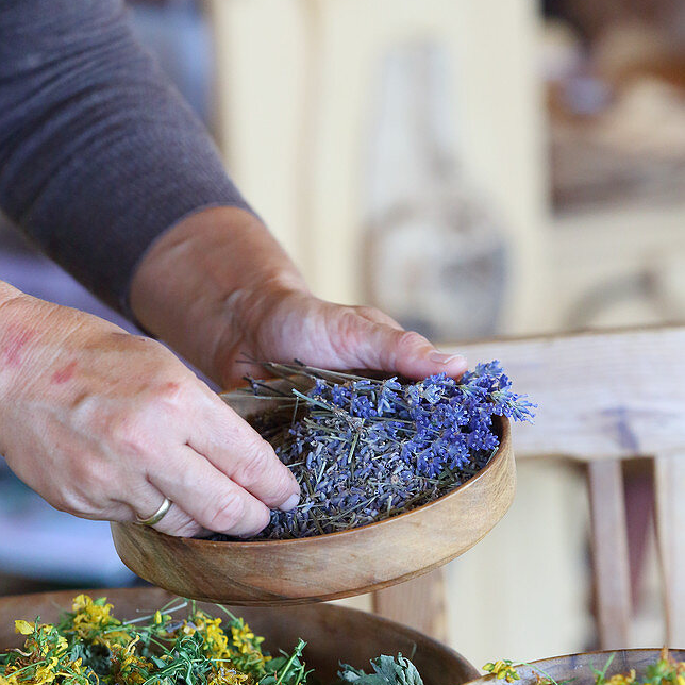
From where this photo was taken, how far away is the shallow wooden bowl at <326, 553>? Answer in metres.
0.951 metres
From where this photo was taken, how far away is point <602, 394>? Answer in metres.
1.386 metres
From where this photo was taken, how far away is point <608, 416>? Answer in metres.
1.387 metres
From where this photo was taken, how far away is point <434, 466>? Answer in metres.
1.008 metres
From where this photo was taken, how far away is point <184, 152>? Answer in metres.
1.383 metres
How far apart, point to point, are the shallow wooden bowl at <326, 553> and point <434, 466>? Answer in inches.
3.9 inches
